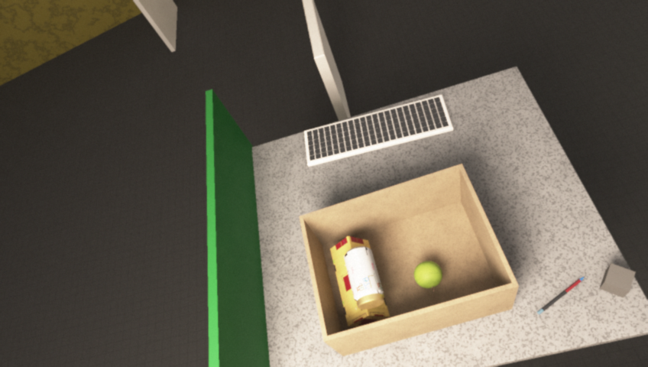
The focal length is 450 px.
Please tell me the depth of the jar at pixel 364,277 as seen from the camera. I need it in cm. approx. 97.1 centimetres
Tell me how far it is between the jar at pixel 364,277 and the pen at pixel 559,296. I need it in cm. approx. 43.5 centimetres
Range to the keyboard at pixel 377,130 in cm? approx. 133.9 centimetres
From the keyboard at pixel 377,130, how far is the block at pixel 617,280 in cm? approx. 70.3 centimetres
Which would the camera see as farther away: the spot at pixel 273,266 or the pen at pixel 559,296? the spot at pixel 273,266
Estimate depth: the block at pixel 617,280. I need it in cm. approx. 94.1 centimetres
